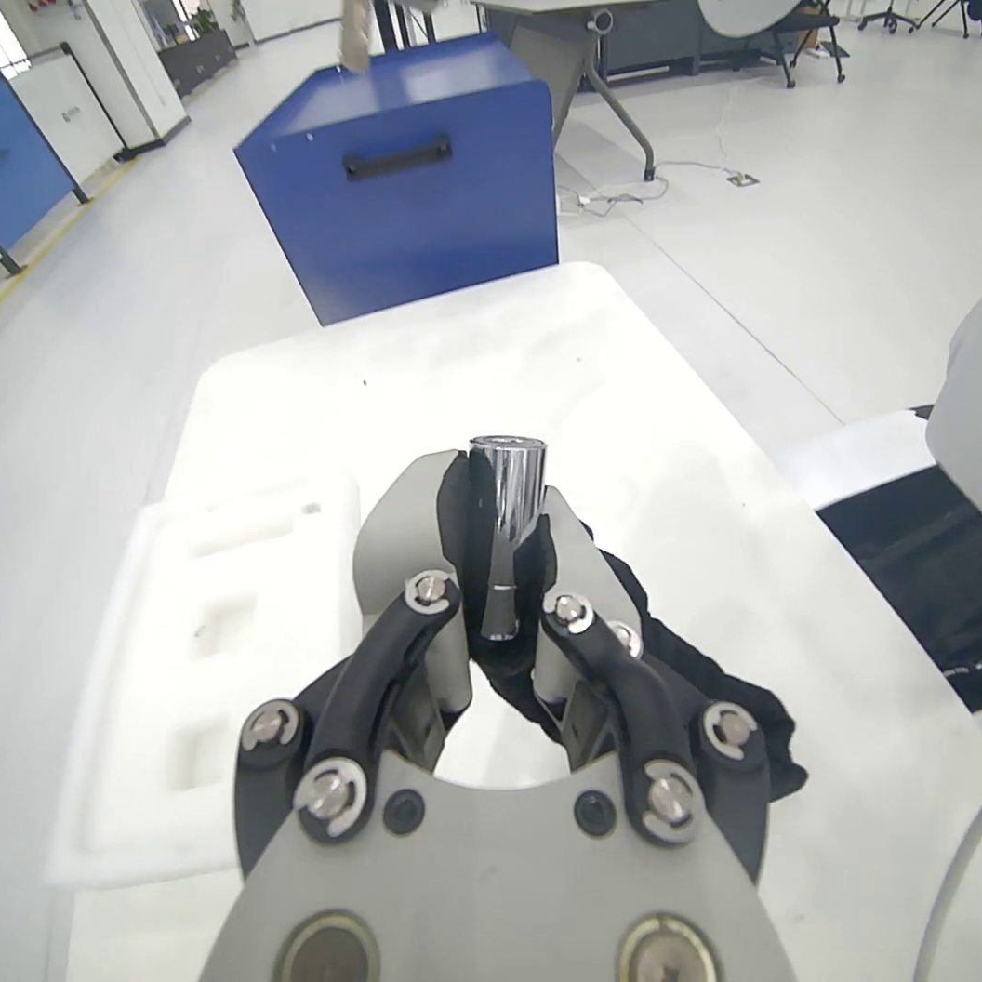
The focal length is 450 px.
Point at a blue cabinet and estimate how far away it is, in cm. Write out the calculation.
Location: (401, 213)
Opposite edges: (264, 213), (552, 137)
Apparent size = sqrt((552 - 264)^2 + (213 - 137)^2) = 298 px
True size: about 40.1 cm
Depth = focal length * true size / apparent size = 450 * 40.1 / 298 = 60.6 cm
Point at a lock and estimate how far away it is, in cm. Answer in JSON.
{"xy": [504, 542], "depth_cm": 10.6}
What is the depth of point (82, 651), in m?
1.07
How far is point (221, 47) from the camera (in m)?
5.39
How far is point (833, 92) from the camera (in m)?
2.81
